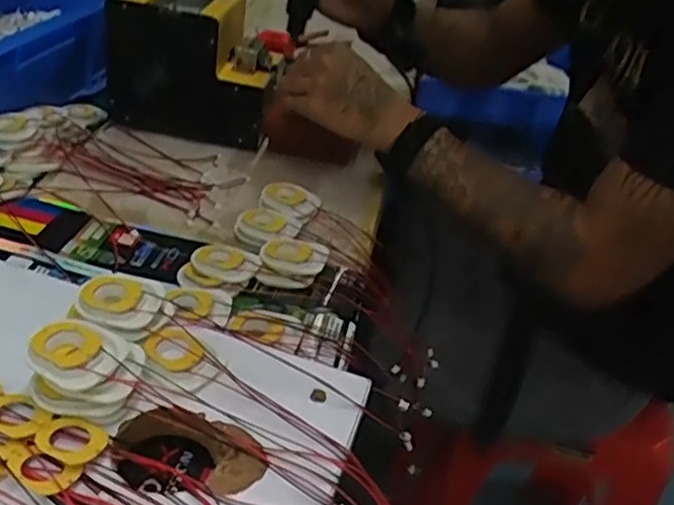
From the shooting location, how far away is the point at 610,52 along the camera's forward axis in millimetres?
652

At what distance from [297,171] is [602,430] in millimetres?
479

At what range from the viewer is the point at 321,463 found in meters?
0.388

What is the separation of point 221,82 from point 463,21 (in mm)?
312

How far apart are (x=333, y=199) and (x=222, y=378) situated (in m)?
0.366

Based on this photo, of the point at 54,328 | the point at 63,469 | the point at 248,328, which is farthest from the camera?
the point at 248,328

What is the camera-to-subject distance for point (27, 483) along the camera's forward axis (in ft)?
1.102

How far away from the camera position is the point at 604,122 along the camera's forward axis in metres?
0.748

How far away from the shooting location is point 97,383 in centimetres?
37.5

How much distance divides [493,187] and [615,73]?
176 millimetres

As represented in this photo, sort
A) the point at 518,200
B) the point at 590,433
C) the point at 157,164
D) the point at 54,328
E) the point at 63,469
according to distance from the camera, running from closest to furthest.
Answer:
the point at 63,469, the point at 54,328, the point at 518,200, the point at 157,164, the point at 590,433

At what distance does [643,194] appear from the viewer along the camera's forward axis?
556 mm

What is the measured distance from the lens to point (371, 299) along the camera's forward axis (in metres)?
0.588

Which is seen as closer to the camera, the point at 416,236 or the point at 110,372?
the point at 110,372

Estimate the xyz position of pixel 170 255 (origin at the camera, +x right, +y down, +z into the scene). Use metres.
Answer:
(-0.151, 0.003, 0.591)

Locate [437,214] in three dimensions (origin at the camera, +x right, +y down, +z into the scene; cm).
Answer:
(10.5, -3.9, 70.2)

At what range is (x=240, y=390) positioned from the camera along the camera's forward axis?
0.420 meters

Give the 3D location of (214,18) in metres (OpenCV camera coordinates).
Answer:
(-0.128, -0.244, 0.689)

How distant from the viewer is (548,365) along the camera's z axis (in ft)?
2.501

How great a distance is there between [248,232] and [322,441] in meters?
0.266

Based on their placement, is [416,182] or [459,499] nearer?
[416,182]

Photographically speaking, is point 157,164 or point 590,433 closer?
point 157,164

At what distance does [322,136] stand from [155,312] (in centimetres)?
33.4
